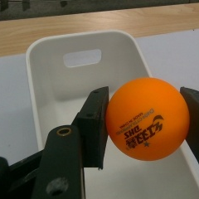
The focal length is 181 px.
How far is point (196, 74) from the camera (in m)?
0.293
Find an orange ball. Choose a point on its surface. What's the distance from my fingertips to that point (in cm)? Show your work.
Where the fingertips would meet: at (141, 111), depth ≈ 11.4 cm
Orange ball: at (147, 119), depth ≈ 7.8 cm
Forward = object depth - fingertip depth = 7.8 - 11.4 = -3.6 cm
Right of the fingertips ≈ 0.0 cm
Down from the fingertips ≈ 0.1 cm
Straight-line distance = sqrt(forward^2 + right^2 + down^2) = sqrt((-3.6)^2 + 0.0^2 + 0.1^2) = 3.6 cm
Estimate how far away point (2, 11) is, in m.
1.318
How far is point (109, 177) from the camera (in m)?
0.204
